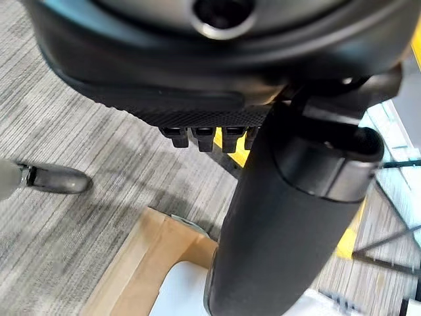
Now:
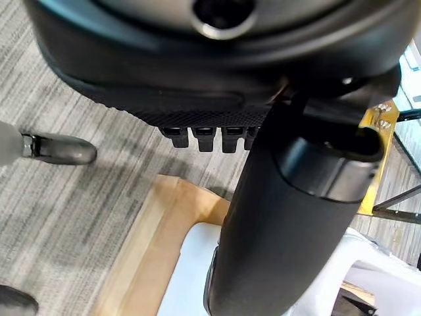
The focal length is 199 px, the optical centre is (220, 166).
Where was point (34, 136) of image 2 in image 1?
[30, 166]
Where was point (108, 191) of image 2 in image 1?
[95, 221]
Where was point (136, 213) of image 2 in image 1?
[120, 244]
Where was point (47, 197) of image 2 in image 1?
[34, 224]
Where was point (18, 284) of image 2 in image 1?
out of view
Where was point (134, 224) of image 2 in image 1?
[116, 256]
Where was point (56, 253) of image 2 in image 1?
[33, 282]
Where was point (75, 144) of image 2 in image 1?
[70, 175]
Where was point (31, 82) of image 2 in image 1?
[36, 114]
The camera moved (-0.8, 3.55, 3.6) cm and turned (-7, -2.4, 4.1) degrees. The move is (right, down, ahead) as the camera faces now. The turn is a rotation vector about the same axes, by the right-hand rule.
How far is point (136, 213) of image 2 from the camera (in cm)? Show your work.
Same point in image 1: (120, 244)
Lens distortion: small
With the camera's turn undone = (120, 244) rotated by (7, 2.4, -4.1) degrees = (139, 222)
Shift in y = 222 - 213 = 9 px, too small to triangulate
Depth ≈ 53.8 cm
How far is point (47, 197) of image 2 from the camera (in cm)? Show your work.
Same point in image 1: (34, 224)
Lens distortion: small
With the camera's turn undone = (34, 224) rotated by (7, 2.4, -4.1) degrees = (58, 209)
Shift in y = 209 - 197 = 12 px
Pixels from centre = 209 - 166 = 43 px
Depth = (focal length × move down - pixels from centre × move ahead) / shift = (199 × 3.55 - 43 × 3.6) / 12 = (706.45 - 154.8) / 12 = 551.65 / 12 = 46.0 cm
